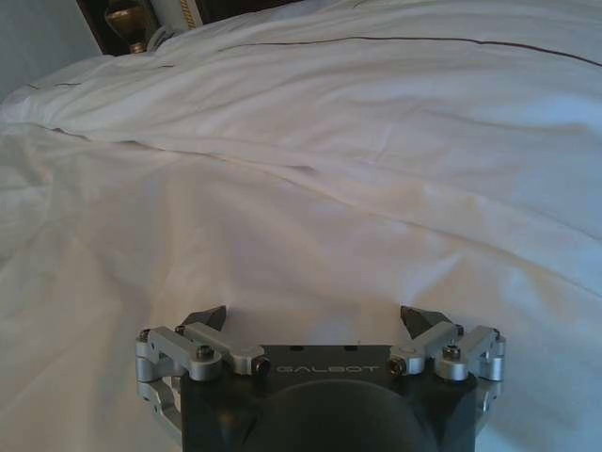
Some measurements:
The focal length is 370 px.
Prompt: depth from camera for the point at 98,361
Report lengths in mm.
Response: 226 mm

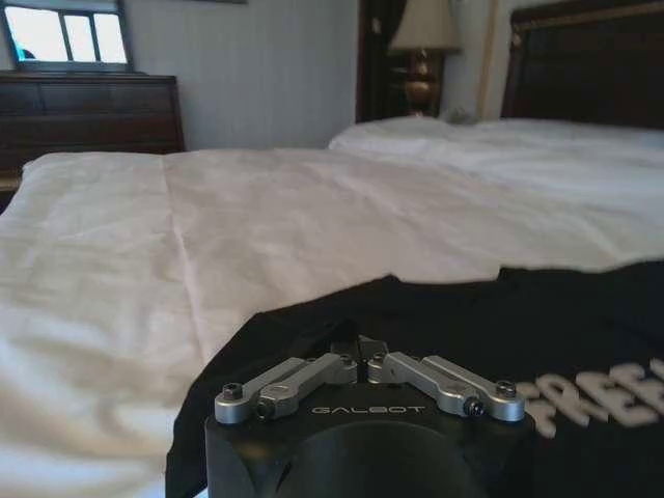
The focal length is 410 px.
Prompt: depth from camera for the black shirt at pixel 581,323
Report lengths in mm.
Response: 423 mm

